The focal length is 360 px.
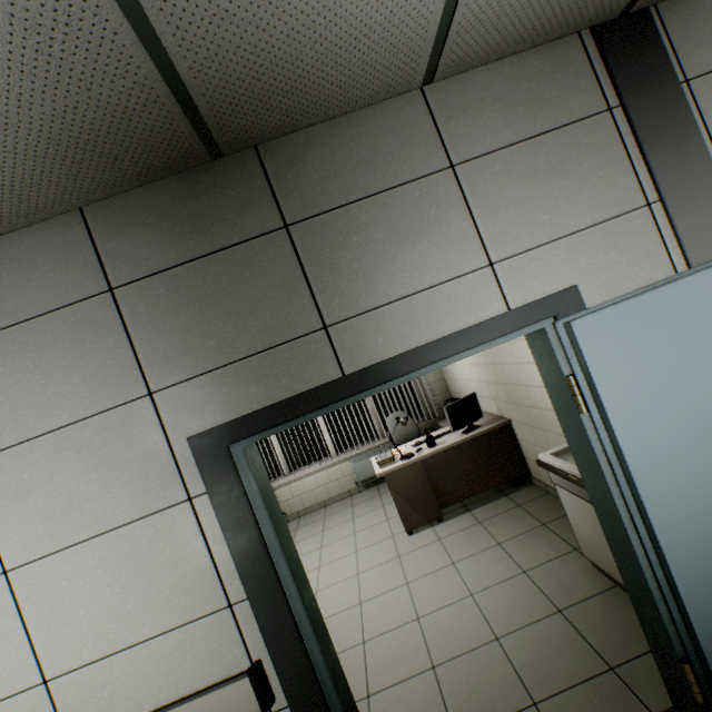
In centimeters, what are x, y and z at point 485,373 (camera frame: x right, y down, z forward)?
(170, 23, 466)

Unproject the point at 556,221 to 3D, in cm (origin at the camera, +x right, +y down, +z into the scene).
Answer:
(94, -62, 166)

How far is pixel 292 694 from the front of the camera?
59.5 inches

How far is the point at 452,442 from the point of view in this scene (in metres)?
4.41

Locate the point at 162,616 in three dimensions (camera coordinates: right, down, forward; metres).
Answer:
(-0.83, 1.12, 1.52)

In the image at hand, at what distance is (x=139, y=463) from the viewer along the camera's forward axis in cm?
154

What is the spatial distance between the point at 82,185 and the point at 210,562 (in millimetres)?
1649

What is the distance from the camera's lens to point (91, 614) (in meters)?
1.51

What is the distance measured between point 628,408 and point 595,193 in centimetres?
100

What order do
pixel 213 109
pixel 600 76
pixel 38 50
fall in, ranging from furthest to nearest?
1. pixel 600 76
2. pixel 213 109
3. pixel 38 50

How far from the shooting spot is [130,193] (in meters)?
1.58

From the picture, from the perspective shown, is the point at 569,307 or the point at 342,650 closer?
the point at 569,307

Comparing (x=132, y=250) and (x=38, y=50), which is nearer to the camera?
(x=38, y=50)

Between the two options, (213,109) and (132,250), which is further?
(132,250)

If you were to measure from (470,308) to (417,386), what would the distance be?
522cm

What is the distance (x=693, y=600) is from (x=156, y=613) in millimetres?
2295

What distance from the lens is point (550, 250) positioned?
165 centimetres

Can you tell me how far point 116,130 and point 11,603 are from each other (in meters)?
1.95

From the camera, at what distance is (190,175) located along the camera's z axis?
159 cm

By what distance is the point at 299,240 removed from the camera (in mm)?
1604

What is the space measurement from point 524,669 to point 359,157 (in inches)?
125

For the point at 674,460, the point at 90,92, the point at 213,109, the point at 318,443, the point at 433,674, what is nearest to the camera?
the point at 90,92

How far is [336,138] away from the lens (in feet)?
5.34
